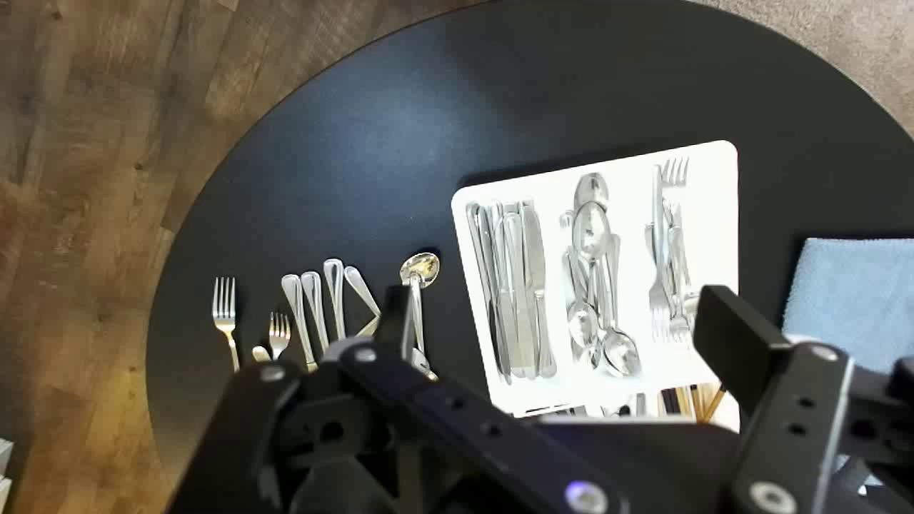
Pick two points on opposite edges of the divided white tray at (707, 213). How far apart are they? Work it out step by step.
Physical size ≈ 30.8 cm
Edges: (473, 317), (737, 269)
Apparent size = √((737 − 473)² + (317 − 269)²) = 268 px
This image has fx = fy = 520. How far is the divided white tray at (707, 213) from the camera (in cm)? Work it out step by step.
Distance = focal length × physical size / apparent size = 520 × 30.8 / 268 = 59.8 cm
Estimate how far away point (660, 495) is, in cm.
7.9
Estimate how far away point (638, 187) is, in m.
0.568
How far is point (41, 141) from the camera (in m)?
1.360
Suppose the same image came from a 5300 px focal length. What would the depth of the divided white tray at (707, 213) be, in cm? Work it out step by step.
Distance = focal length × physical size / apparent size = 5300 × 30.8 / 268 = 609.1 cm
